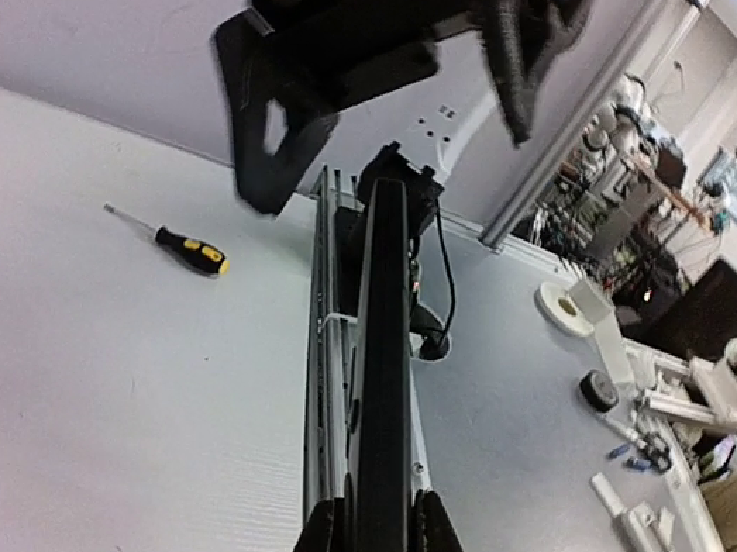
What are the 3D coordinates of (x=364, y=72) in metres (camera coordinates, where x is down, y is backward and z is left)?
(-0.084, -0.187, 0.002)

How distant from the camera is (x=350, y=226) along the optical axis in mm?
638

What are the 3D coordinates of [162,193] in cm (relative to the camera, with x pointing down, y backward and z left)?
(-9.9, -53.9, 24.9)

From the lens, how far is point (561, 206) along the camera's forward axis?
282.8 centimetres

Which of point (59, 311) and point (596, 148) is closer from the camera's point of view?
point (59, 311)

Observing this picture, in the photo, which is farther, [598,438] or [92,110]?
[92,110]

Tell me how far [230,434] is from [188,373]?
6.5 cm

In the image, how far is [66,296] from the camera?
0.373 m

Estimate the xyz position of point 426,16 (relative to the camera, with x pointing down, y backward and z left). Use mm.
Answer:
(-101, -168, -22)

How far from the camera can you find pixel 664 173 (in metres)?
2.593

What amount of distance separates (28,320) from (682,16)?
11.915 feet

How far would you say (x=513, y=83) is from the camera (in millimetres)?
109

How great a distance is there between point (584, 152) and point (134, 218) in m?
2.452

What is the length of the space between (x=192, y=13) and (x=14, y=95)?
29.3cm

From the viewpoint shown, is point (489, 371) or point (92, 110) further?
point (92, 110)

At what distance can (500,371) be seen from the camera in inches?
22.25

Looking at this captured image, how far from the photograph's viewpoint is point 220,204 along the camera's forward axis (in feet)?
1.892

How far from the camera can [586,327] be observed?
2.419 ft

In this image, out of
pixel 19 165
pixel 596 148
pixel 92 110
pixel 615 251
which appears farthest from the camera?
pixel 615 251

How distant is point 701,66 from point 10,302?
593.3 cm

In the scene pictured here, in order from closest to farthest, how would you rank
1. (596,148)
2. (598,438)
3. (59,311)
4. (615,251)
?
1. (59,311)
2. (598,438)
3. (596,148)
4. (615,251)

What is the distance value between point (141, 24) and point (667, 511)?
95.9cm

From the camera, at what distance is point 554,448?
501mm
